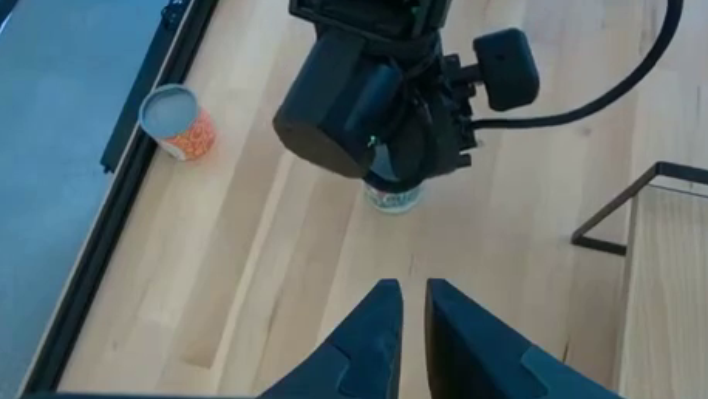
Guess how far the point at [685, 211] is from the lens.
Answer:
That's 370mm.
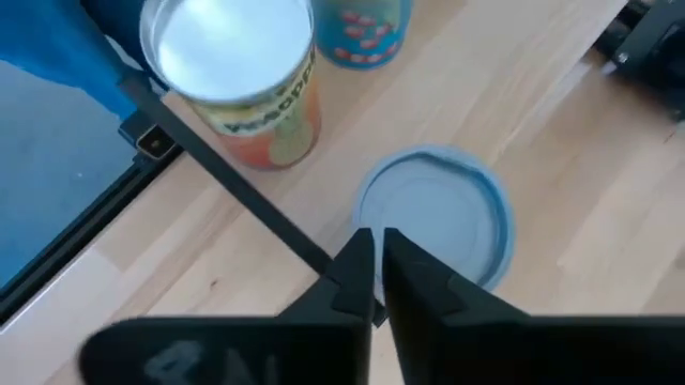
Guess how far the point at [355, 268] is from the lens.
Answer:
That's 77mm.
